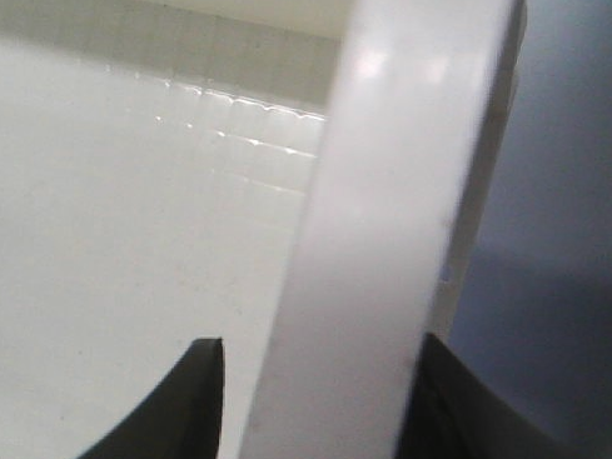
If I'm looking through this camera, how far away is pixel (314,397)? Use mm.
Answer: 84 mm.
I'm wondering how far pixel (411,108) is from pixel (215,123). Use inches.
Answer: 8.5 in.
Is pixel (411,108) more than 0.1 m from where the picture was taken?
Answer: No.
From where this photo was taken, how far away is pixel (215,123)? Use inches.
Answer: 11.4 in.
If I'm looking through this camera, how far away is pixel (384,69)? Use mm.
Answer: 83 mm.
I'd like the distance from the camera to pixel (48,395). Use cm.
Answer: 33.3 cm.
